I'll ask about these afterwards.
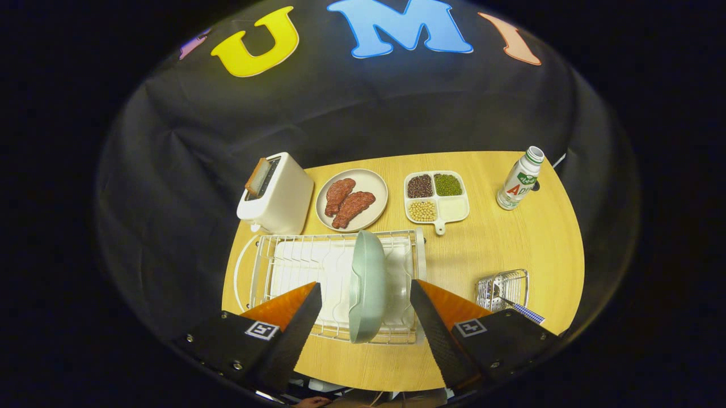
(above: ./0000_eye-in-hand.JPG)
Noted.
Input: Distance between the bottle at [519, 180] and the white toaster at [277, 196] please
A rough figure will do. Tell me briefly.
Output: roughly 54 cm
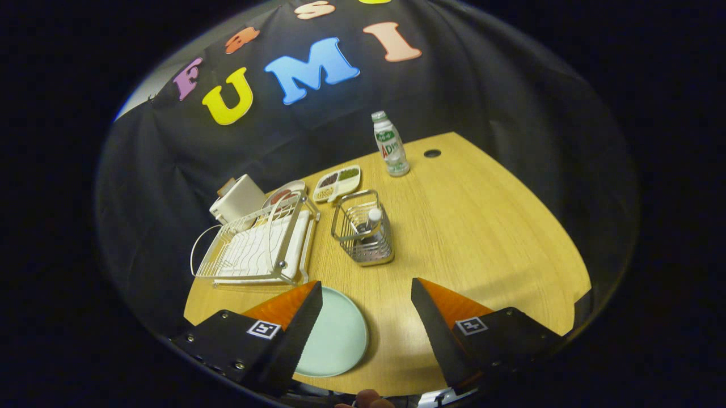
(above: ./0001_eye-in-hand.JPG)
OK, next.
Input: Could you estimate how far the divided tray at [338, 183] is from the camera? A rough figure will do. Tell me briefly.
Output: About 57 cm from the camera.
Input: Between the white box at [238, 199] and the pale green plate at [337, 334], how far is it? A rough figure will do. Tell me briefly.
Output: Just about 61 cm.
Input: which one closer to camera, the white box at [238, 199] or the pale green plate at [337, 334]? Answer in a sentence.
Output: The pale green plate is nearer.
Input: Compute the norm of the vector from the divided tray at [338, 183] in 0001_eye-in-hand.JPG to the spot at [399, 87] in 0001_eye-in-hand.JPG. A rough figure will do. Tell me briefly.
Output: Somewhere around 52 cm.
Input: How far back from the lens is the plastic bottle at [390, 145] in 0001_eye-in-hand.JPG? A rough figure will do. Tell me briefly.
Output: Somewhere near 43 cm.
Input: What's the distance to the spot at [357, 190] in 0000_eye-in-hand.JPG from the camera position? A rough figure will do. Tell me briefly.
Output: Close to 52 cm.
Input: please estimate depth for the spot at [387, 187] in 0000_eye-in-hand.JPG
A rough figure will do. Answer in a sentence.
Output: I'd say 47 cm.
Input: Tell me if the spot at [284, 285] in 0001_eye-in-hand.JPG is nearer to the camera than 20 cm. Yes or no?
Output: no
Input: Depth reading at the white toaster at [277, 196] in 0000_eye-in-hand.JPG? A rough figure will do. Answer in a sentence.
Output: The depth is 40 cm.
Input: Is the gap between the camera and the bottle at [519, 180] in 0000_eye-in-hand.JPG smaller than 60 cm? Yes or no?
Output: yes
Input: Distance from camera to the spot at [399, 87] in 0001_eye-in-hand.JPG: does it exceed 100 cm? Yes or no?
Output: no
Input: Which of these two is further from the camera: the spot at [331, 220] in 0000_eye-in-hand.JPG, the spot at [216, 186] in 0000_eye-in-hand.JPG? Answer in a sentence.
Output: The spot at [216, 186] in 0000_eye-in-hand.JPG is the more distant one.
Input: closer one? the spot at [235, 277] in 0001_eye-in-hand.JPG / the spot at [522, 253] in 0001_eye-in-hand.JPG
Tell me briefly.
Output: Closer: the spot at [522, 253] in 0001_eye-in-hand.JPG
